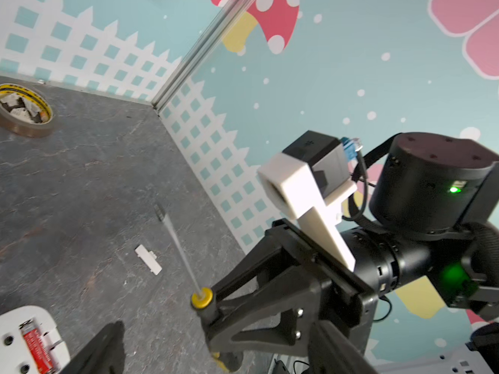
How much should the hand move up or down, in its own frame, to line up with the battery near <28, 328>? 138 mm down
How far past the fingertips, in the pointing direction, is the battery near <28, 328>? 107 mm
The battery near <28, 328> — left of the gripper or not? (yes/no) yes
